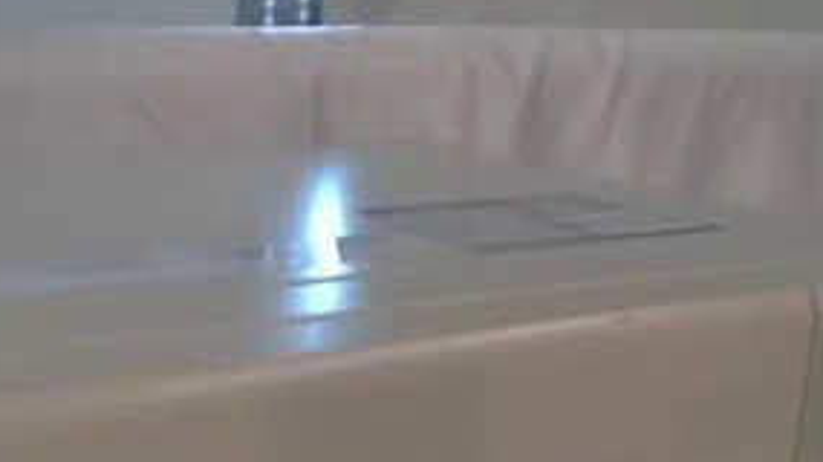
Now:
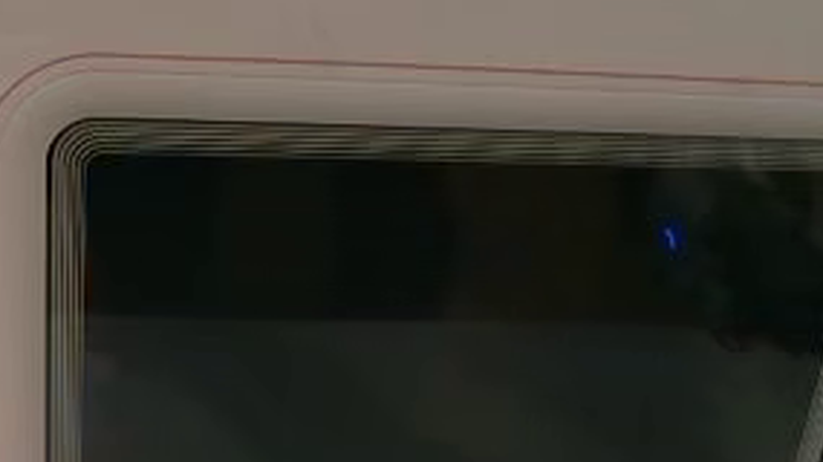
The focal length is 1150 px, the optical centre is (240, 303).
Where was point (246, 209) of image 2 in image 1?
out of view
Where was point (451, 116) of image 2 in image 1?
out of view
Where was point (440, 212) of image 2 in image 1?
out of view
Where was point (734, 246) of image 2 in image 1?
out of view
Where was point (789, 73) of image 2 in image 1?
out of view
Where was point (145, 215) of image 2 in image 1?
out of view
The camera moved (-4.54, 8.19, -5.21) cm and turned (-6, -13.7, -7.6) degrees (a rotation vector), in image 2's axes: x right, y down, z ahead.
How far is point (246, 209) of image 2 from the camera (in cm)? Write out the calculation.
In image 1: out of view, so can't triangulate
Depth by eye ≈ 27.8 cm
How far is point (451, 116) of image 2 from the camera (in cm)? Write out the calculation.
In image 1: out of view, so can't triangulate
Depth by eye ≈ 27.1 cm
